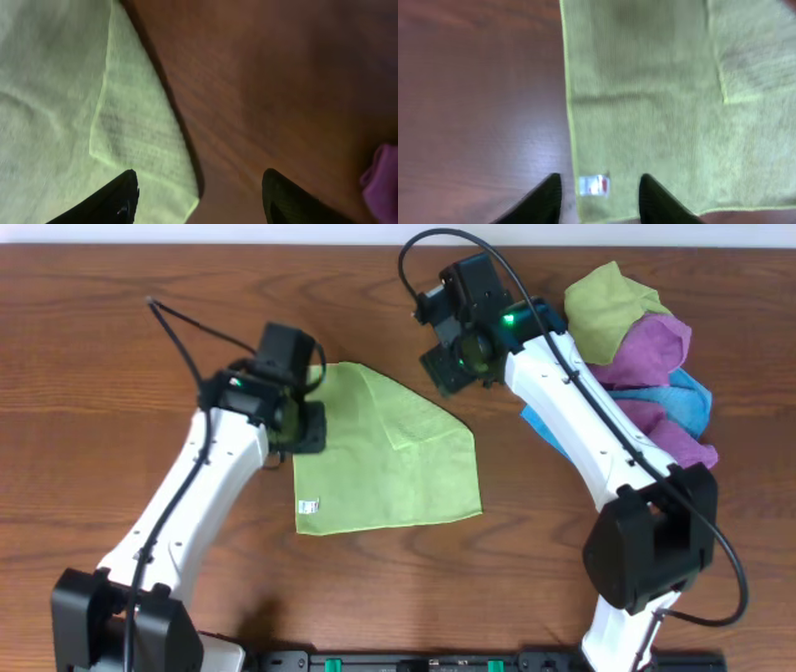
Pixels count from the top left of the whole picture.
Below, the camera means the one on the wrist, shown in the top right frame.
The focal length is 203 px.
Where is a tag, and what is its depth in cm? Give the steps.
Pixel: (594, 185)
Edge pixels: (579, 185), (609, 185)
Size in the image = 609 - 579 = 30 px
Actual size ~ 3.5 cm
Depth = focal length * actual size / size in the image = 203 * 3.5 / 30 = 23.7 cm
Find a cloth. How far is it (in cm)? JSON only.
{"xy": [659, 93], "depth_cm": 21.3}
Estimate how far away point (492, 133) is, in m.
0.217
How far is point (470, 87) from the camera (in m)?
0.206
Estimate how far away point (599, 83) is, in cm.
20.9
